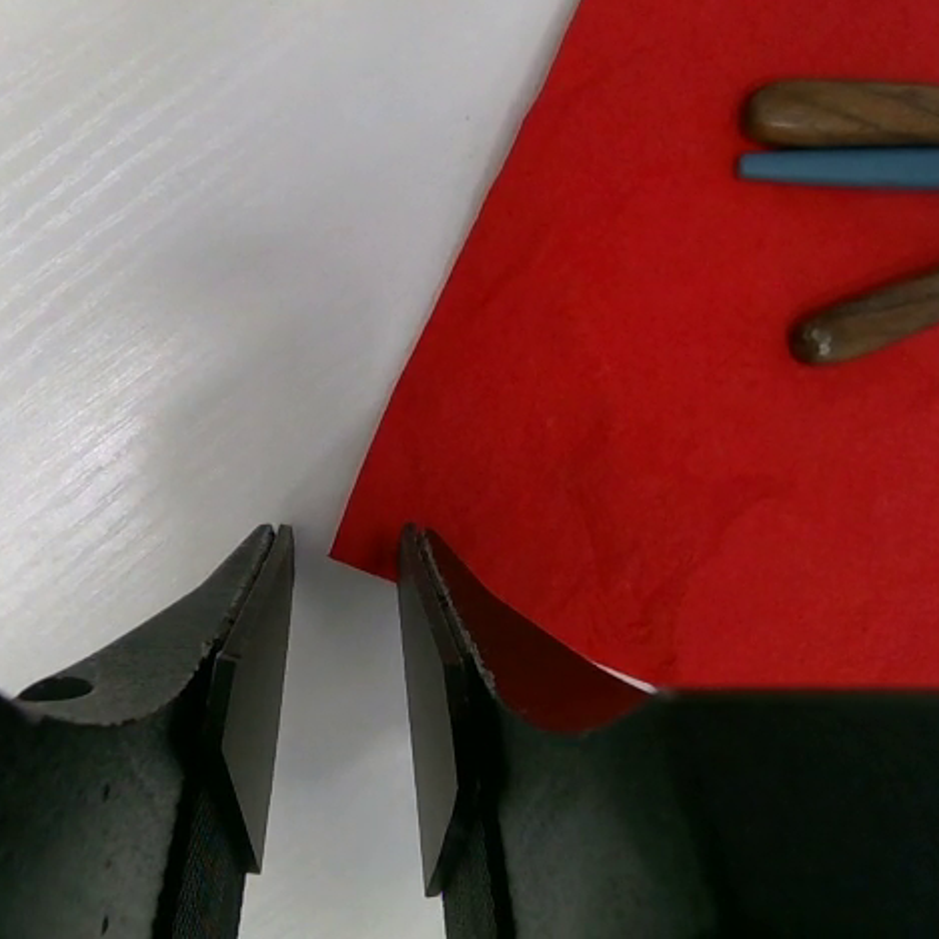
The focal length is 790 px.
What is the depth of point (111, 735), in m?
0.04
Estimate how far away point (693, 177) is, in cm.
15.1
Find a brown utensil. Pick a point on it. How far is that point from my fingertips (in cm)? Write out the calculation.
Where the fingertips would meet: at (344, 552), depth ≈ 14.9 cm
Brown utensil: at (803, 113), depth ≈ 14.7 cm
Forward = object depth - fingertip depth = 14.7 - 14.9 = -0.2 cm
Right of the fingertips ≈ 8.7 cm
Down from the fingertips ≈ -8.3 cm
Straight-line distance = √(forward² + right² + down²) = √((-0.2)² + 8.7² + (-8.3)²) = 12.0 cm
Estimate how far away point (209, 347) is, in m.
0.15
